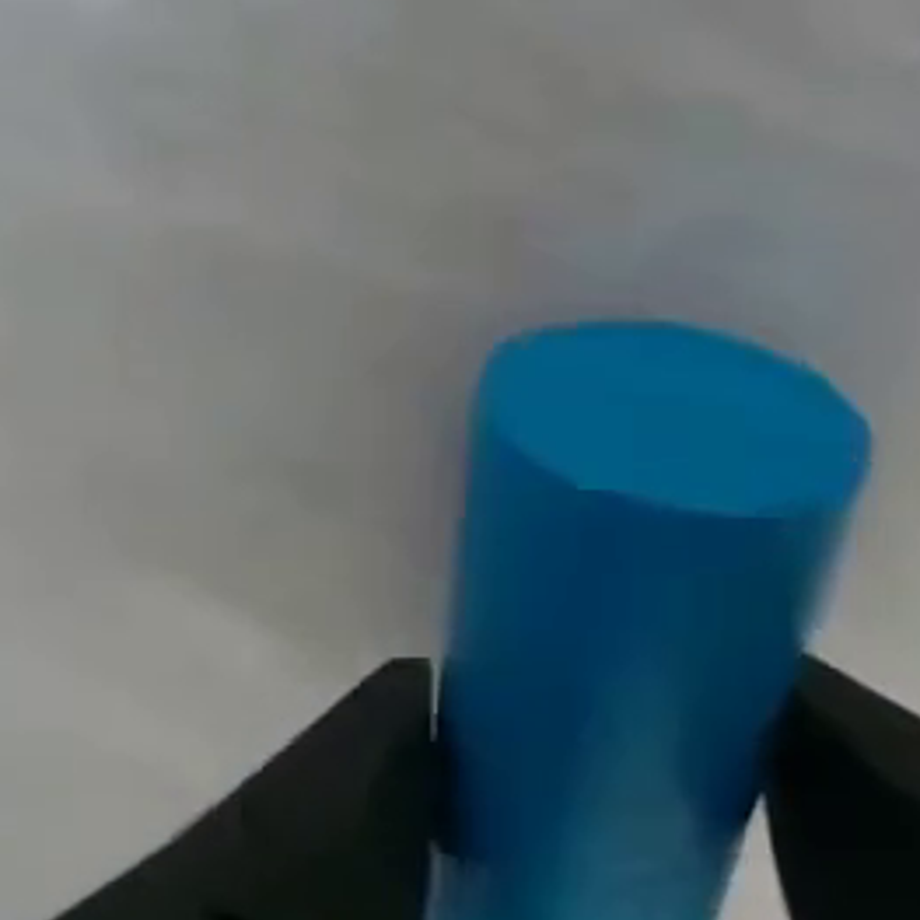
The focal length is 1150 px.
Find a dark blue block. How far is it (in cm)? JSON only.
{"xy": [673, 456], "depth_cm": 8.3}
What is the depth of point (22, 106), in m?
0.099
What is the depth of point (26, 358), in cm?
11.3
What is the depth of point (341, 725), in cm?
9.0
